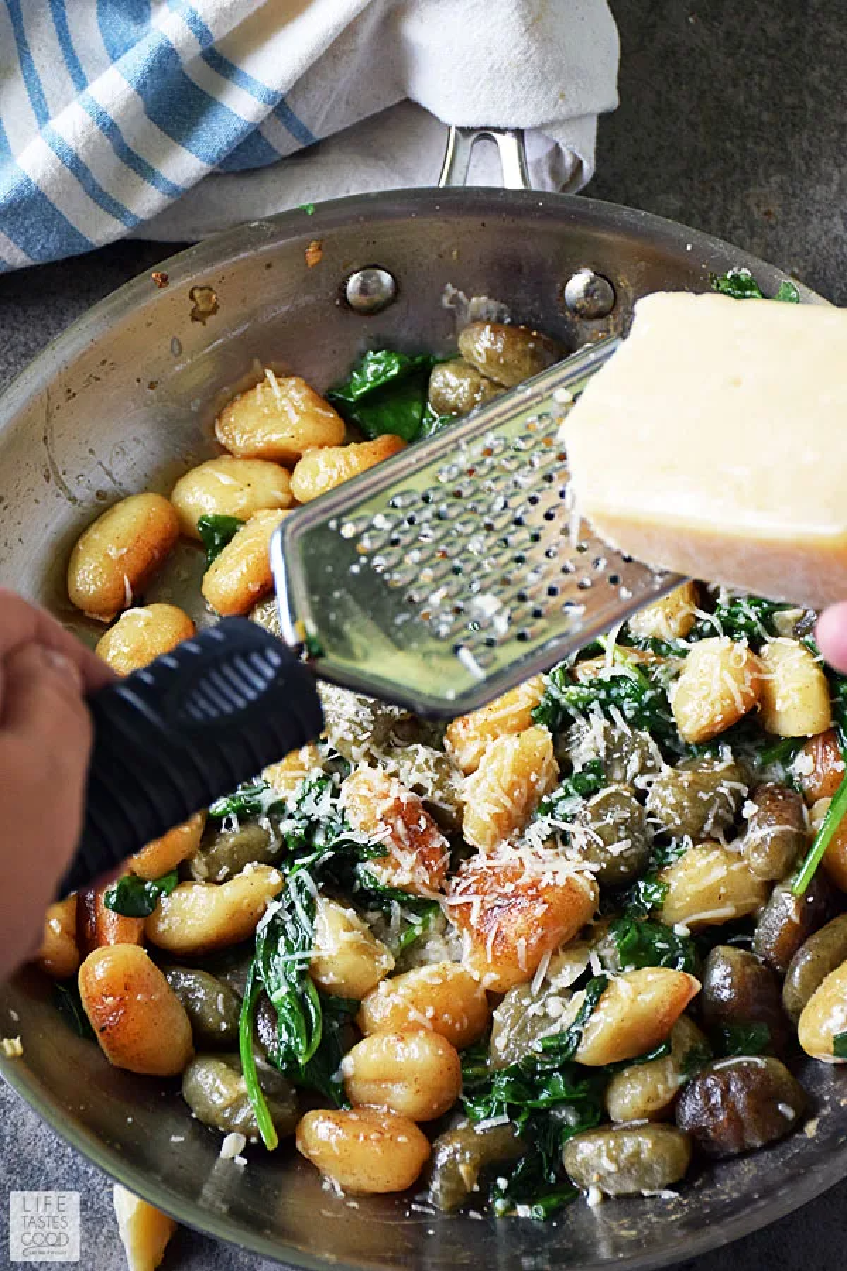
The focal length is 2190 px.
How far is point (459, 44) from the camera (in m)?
0.709
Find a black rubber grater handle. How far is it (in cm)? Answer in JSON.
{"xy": [188, 737], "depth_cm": 45.8}
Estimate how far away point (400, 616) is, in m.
0.510
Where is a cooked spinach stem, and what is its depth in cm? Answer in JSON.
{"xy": [250, 1062], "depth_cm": 60.7}
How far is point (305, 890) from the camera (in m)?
0.631
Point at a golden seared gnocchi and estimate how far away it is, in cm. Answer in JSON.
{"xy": [517, 914], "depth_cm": 61.0}
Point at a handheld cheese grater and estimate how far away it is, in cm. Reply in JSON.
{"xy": [373, 613], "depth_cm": 50.9}
